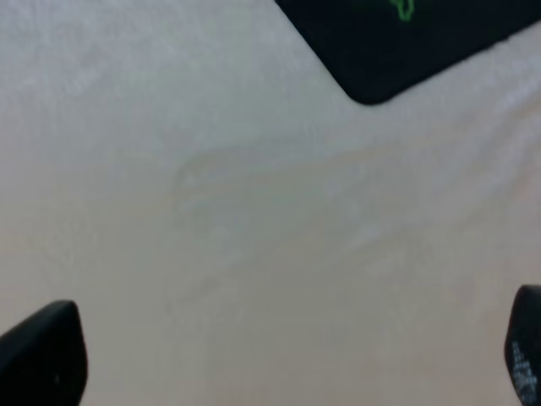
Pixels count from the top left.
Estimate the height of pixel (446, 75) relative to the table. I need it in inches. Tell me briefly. Measured up from the table, pixel (446, 75) is at 0.0 inches.
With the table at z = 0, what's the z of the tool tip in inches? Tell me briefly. The fingertips are 8.3 inches off the table.
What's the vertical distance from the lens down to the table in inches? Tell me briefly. The camera is 13.2 inches above the table.
